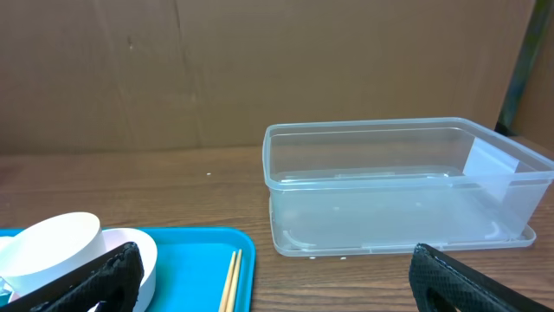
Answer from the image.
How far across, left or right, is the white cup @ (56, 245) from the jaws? Left 0.190 m.
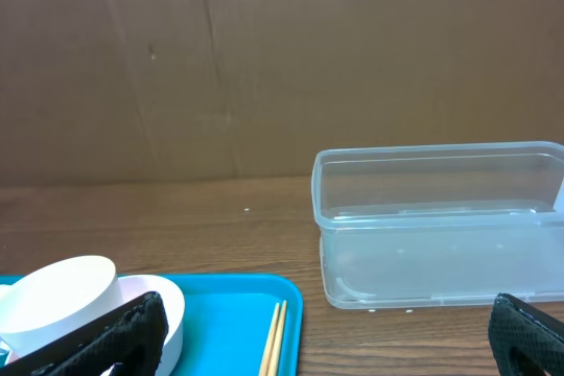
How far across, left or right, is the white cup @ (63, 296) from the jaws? Left 0.190 m.
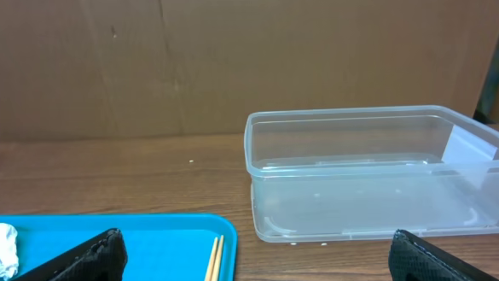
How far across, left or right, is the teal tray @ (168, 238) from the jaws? Left 0.111 m.
